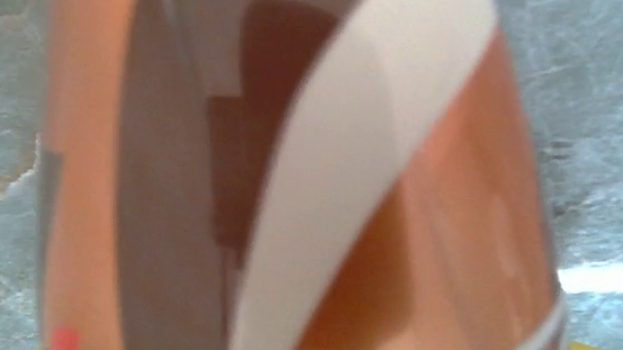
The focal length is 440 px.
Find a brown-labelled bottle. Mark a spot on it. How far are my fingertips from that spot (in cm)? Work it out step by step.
Where the fingertips would meet: at (321, 333), depth ≈ 9.4 cm
Brown-labelled bottle: at (333, 180), depth ≈ 5.7 cm
Forward = object depth − fingertip depth = 5.7 − 9.4 = -3.7 cm
Right of the fingertips ≈ 0.1 cm
Down from the fingertips ≈ -3.3 cm
Straight-line distance = √(forward² + right² + down²) = √((-3.7)² + 0.1² + (-3.3)²) = 5.0 cm
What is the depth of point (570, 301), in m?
0.086
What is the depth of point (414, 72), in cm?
6.1
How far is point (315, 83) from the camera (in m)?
0.058
